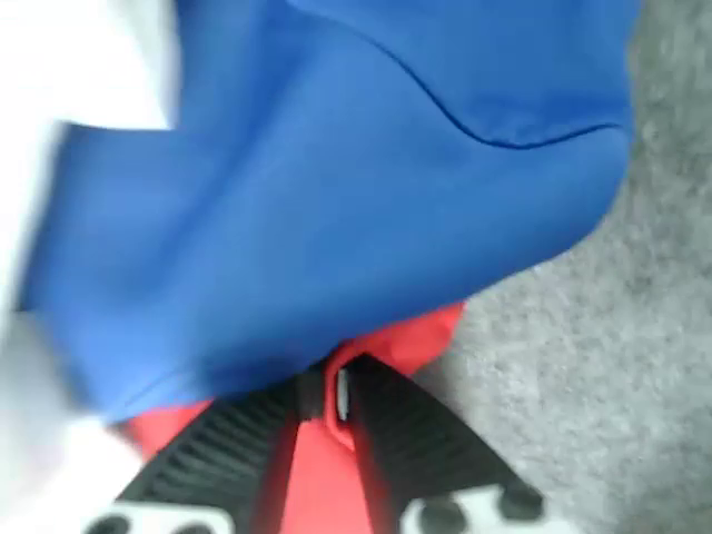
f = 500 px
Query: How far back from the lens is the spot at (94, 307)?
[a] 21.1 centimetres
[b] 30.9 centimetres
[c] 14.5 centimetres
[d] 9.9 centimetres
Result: d
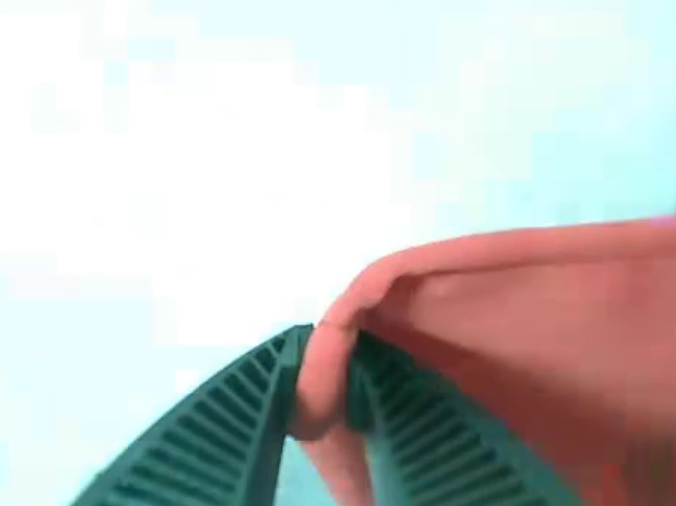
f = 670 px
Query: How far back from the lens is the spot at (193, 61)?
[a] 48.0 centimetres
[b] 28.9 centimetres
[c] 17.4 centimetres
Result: a
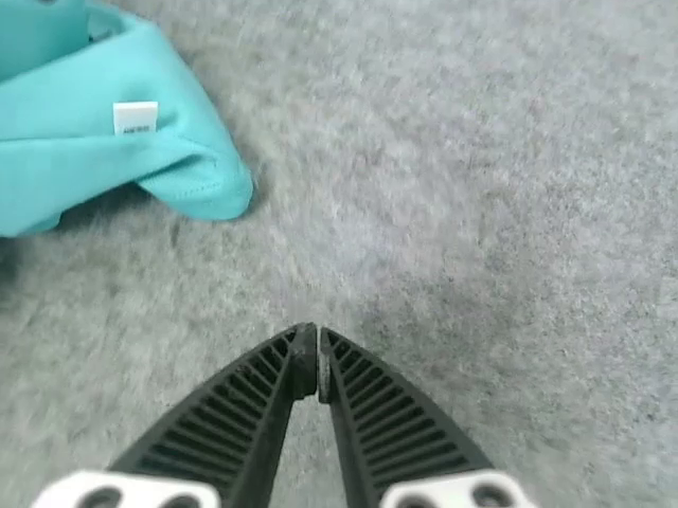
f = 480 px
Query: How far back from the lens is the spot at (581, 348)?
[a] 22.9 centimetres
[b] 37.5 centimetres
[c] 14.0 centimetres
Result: a
